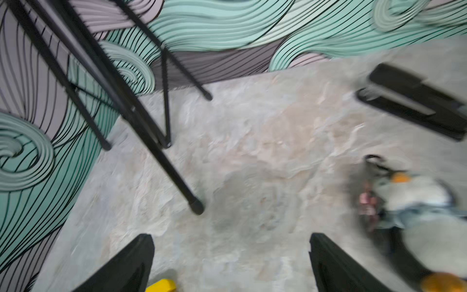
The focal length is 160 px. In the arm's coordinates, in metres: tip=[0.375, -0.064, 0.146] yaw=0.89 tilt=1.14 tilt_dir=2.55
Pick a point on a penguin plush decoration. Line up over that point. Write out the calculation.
Penguin plush decoration: pixel (412, 233)
Where the gripper would land: (251, 264)
Offset right in the picture ~ 0.193 m
Offset up in the picture ~ 0.026 m
Picture right, in the arm's axes = (cos(yaw), sin(yaw)) = (cos(0.89), sin(0.89)) = (0.629, 0.777)
Picture up, in the arm's axes = (-sin(yaw), cos(yaw)) = (-0.777, 0.629)
Move = offset right * picture right + offset up * picture up = 0.193 * (0.629, 0.777) + 0.026 * (-0.777, 0.629) = (0.101, 0.166) m
Goal = tip + move = (0.375, -0.064) + (0.101, 0.166) = (0.476, 0.102) m
Length of the move = sqrt(0.101**2 + 0.166**2) = 0.194 m
Lined up before the move (within 0.02 m)? 0.194 >= 0.02, so no
